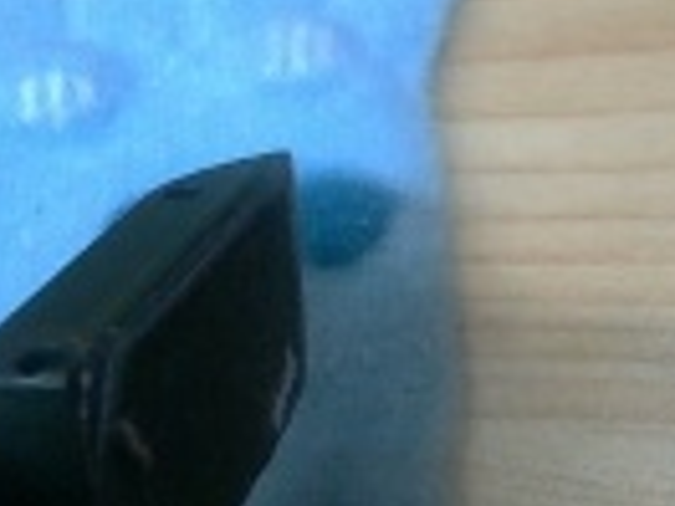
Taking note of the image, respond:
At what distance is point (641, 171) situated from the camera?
139 mm

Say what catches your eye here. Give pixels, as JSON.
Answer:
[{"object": "blue glove", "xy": [130, 196]}]

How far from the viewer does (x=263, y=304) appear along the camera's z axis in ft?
0.30

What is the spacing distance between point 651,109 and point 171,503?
0.09m

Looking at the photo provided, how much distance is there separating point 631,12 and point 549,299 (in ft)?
0.16

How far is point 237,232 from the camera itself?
3.44 inches

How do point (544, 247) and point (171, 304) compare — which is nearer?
point (171, 304)

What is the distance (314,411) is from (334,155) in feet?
0.10

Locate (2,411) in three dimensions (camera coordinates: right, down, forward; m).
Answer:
(-0.018, 0.009, 0.069)

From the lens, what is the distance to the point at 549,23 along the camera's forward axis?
155mm

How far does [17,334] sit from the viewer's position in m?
0.07

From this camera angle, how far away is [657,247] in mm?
132

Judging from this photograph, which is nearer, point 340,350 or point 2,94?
point 340,350

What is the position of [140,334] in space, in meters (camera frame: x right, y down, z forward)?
(-0.011, 0.005, 0.073)

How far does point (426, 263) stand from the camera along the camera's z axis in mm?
121

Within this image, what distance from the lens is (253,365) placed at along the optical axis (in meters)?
0.09

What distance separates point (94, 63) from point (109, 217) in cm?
2.5
